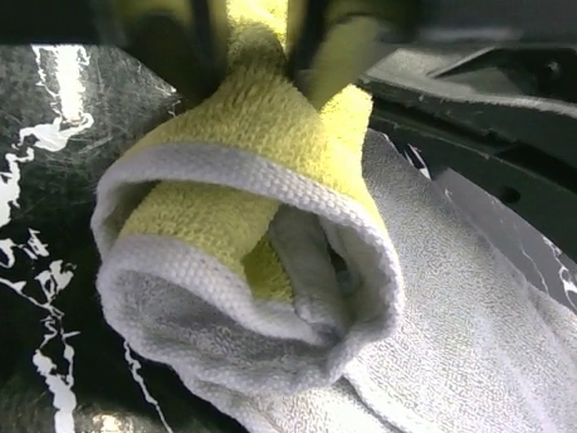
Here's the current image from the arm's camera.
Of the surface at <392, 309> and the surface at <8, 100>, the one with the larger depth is the surface at <8, 100>.
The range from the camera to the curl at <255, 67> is 0.103 metres.
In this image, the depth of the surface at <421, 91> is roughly 0.161 metres.
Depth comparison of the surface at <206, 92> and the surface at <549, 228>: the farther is the surface at <549, 228>.
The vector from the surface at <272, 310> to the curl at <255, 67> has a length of 0.050 metres.
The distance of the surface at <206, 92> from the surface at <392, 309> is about 0.057 metres.
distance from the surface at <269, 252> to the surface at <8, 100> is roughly 0.082 metres
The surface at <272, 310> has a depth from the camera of 0.100 metres.
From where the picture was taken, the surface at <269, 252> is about 0.110 metres away.
